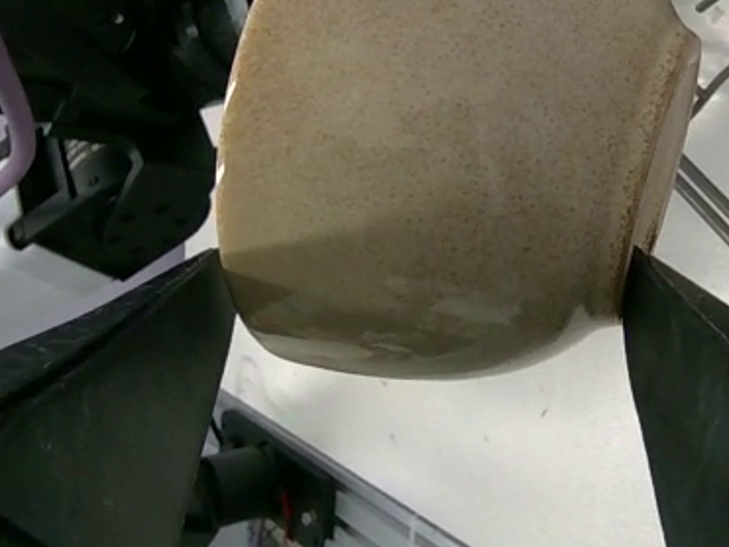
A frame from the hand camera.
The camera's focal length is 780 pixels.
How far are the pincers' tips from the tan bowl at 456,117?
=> 1.5 inches from the fingertips.
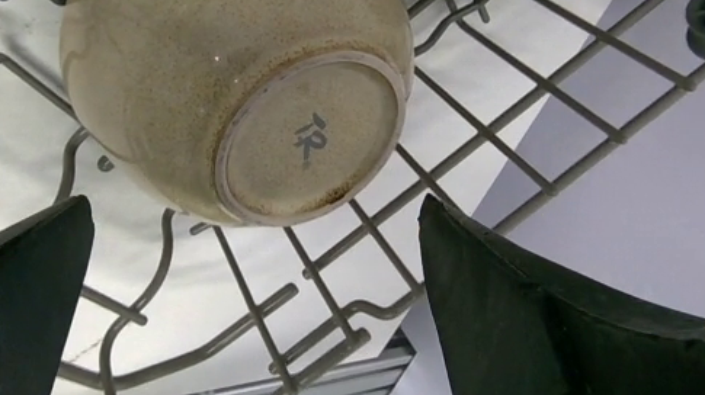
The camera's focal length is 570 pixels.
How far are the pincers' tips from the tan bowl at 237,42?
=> 1.7 inches from the fingertips.
